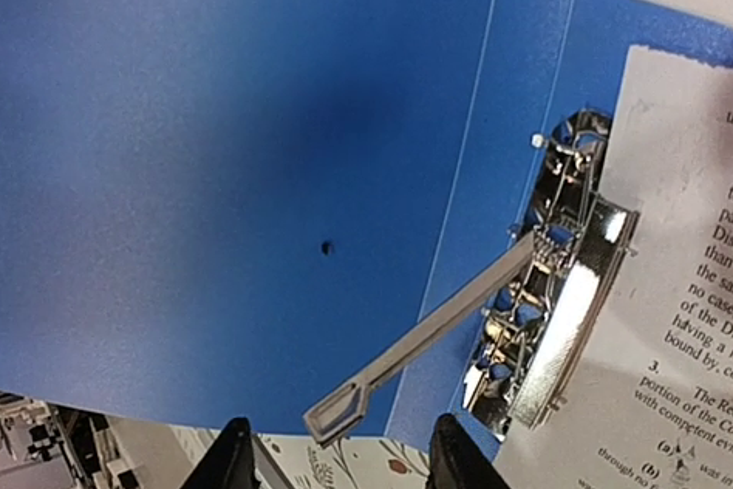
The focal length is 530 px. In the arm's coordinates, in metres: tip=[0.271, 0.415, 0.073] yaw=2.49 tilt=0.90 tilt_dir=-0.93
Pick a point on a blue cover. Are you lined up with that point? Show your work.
Blue cover: at (166, 170)
Spot straight below the gripper: (507, 335)
Error right in the image ≈ -0.062 m
Error up in the image ≈ 0.043 m
Image right, in the arm's axes = (cos(yaw), sin(yaw)) = (cos(2.49), sin(2.49)) = (-0.795, 0.606)
Image up, in the arm's axes = (-sin(yaw), cos(yaw)) = (-0.606, -0.795)
Move = error right × image right + error up × image up = -0.062 × (-0.795, 0.606) + 0.043 × (-0.606, -0.795) = (0.023, -0.072) m
Goal = tip + move = (0.271, 0.415) + (0.023, -0.072) = (0.294, 0.343) m
Distance to move = √(0.023² + (-0.072)²) = 0.076 m
Lined up (within 0.02 m)? 0.076 ≥ 0.02, so no
